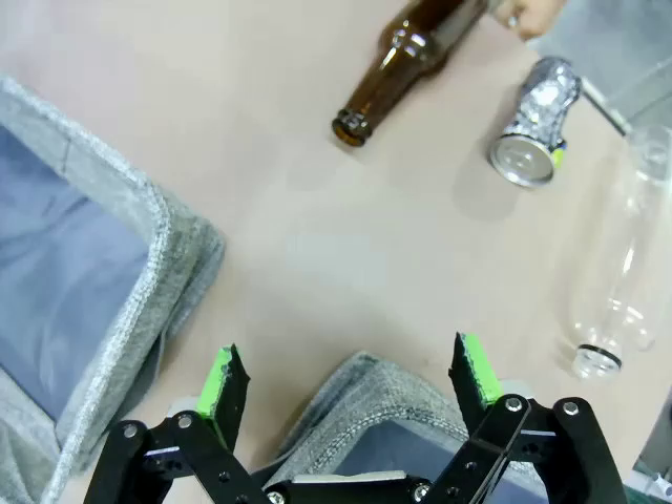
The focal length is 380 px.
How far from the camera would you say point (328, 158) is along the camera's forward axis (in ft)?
0.86

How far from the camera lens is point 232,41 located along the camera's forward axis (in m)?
0.26

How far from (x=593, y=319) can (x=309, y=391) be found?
24.6cm

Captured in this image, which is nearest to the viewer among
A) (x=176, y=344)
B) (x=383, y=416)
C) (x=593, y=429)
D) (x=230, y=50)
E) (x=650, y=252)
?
(x=593, y=429)

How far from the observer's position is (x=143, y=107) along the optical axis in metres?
0.25

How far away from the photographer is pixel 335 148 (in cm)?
26.4

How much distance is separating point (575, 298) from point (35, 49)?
21.28 inches

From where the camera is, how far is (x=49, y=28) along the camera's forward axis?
24.5cm

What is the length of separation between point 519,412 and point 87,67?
0.36 metres

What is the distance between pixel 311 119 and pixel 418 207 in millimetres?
99

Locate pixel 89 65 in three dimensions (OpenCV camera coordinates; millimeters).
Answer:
(-207, -164, 247)

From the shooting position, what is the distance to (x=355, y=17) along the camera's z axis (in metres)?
0.28

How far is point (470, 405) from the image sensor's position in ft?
0.37

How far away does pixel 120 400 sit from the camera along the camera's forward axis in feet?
0.62

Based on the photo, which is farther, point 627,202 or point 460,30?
point 627,202

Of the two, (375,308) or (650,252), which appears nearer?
(375,308)

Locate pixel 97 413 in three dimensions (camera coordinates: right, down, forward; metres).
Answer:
(-0.113, 0.073, 0.147)

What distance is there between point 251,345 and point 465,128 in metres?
0.23

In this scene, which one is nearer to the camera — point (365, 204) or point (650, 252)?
point (365, 204)

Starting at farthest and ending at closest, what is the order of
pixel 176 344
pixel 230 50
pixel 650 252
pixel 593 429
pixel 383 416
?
pixel 650 252 → pixel 230 50 → pixel 176 344 → pixel 383 416 → pixel 593 429

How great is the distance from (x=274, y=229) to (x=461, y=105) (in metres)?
0.18

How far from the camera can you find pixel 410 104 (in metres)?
0.28

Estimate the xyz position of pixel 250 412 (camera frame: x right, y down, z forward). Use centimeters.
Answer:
(-5.6, 10.2, 23.8)
